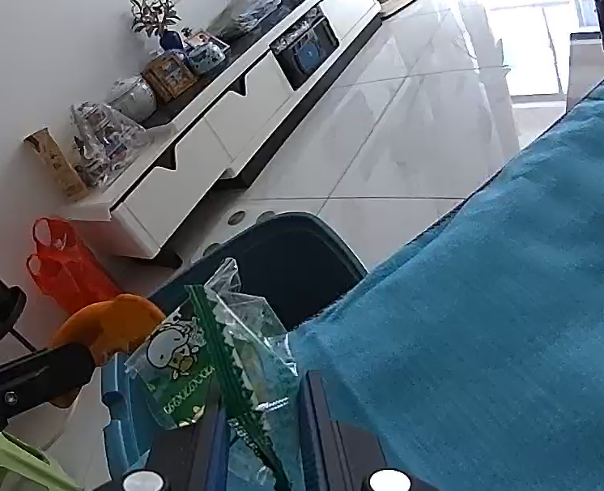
1. Farther one, pixel (555, 412) or the bin at (298, 260)?
bin at (298, 260)
2. How far apart are pixel (280, 47) and the bin at (298, 260) in real space, point to point (m)? Digits only.
1.82
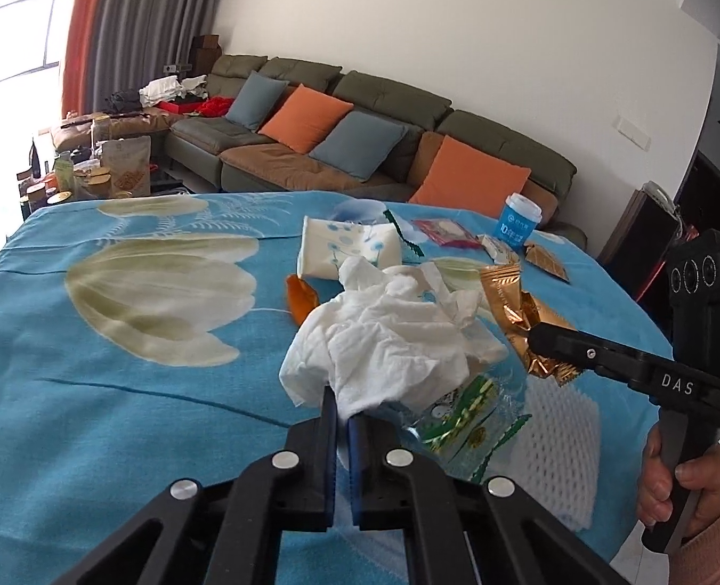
3. Farther one, pixel (486, 86) or pixel (109, 127)?
pixel (486, 86)
4. How far apart are pixel (135, 72) and pixel (197, 162) in real space, point to point (m)? Digits only.
2.03
